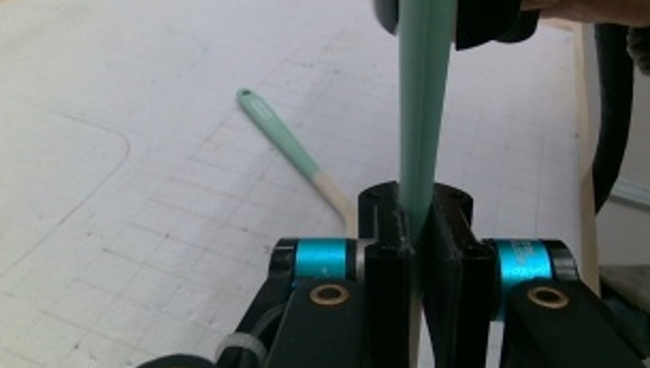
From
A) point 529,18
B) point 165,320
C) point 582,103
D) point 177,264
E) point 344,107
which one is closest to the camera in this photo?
point 529,18

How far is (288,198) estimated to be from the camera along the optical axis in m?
0.276

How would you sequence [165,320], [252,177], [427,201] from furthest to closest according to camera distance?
[252,177] → [165,320] → [427,201]

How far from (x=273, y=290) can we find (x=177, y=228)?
0.626 ft

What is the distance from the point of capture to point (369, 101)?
0.354m

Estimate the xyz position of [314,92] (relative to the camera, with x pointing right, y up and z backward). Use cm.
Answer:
(-0.7, 7.0, -35.9)

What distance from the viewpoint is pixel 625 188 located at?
48.53 inches

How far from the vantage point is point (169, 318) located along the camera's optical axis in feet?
0.714

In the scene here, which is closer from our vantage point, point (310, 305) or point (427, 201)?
point (310, 305)

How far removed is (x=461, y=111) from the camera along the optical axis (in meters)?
0.351

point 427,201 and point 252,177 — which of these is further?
point 252,177

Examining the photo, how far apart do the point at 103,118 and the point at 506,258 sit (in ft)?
1.018

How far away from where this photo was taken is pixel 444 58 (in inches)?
2.91

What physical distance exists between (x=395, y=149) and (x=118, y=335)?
19.5 centimetres

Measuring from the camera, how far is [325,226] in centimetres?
26.1

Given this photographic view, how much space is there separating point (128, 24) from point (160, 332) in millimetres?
311

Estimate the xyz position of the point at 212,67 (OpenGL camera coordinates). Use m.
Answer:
(-0.088, 0.093, -0.378)

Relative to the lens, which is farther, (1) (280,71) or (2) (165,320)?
(1) (280,71)

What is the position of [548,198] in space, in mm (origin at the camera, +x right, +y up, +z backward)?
(144, -9, -284)

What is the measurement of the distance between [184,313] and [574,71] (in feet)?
1.273

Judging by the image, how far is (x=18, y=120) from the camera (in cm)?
32.0

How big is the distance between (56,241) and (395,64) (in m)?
0.282

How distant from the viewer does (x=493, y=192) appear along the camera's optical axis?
0.940 feet
